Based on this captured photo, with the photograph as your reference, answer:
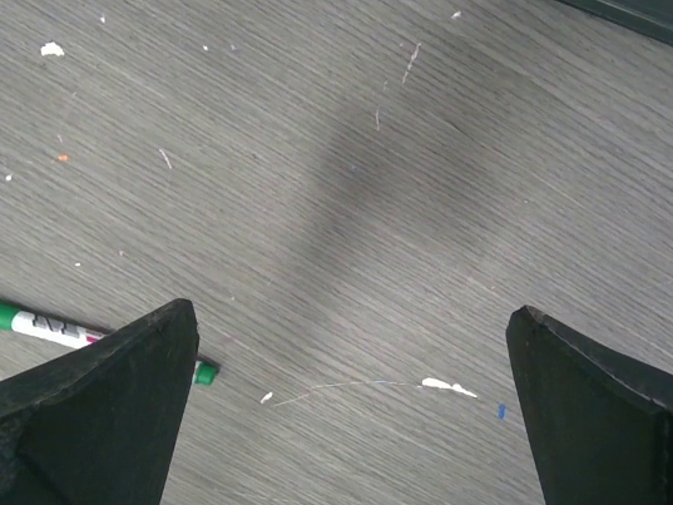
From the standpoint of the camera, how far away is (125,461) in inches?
4.22

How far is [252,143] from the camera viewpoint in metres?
0.236

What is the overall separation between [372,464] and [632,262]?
15.8 centimetres

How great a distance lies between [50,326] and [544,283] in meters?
0.233

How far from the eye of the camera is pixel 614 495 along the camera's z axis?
0.282ft

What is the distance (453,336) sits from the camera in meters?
0.250

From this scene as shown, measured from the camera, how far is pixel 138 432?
0.113 m

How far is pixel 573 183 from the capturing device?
0.223 meters

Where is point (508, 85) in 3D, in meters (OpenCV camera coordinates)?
(0.070, -0.067, 0.216)

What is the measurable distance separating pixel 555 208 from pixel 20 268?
251 mm

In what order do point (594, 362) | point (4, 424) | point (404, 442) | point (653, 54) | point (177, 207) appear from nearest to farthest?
point (4, 424) → point (594, 362) → point (653, 54) → point (177, 207) → point (404, 442)

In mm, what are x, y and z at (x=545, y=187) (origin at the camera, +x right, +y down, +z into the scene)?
(89, -28, 225)

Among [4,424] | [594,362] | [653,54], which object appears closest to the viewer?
[4,424]

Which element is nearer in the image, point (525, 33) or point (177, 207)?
point (525, 33)

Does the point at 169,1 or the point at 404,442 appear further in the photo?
the point at 404,442

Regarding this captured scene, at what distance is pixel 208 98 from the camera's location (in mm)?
233

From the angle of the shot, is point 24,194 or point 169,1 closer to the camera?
point 169,1

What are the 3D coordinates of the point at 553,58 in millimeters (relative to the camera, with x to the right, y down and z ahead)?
(86, -77, 210)

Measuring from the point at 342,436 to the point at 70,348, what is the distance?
5.65 inches

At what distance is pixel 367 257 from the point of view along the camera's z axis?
0.245 meters

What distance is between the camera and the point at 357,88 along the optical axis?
8.81 inches

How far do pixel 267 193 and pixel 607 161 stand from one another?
0.475 ft

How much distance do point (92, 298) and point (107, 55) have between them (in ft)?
0.373
